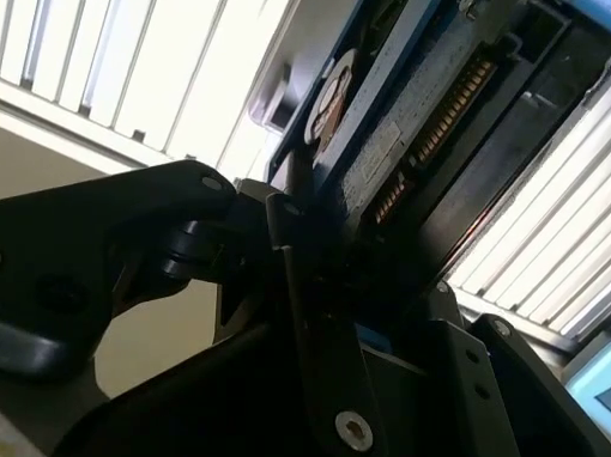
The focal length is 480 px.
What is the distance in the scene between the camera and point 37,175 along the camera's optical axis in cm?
37.3

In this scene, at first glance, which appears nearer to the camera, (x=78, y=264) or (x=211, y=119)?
(x=78, y=264)

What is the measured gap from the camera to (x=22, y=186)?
1.244ft

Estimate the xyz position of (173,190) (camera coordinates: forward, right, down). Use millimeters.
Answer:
(102, -28, -8)

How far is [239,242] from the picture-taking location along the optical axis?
0.361ft

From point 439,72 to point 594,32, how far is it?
3.1 cm

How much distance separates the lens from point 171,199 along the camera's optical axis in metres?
0.099

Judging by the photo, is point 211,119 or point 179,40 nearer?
point 179,40

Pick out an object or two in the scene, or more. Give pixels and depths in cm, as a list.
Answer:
- disk (418, 119): 10.6 cm

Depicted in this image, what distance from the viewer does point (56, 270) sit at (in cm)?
7.3

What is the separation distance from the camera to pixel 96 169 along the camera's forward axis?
0.368 meters

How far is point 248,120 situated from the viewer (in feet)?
1.122

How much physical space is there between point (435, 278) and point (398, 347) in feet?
0.063

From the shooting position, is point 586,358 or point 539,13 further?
point 586,358

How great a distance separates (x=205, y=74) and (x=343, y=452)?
0.997ft

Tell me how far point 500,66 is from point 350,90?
7.0 centimetres

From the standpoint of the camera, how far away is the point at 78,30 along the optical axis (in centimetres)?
31.3

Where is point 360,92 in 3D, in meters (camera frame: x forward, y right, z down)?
(0.142, 0.016, -0.041)
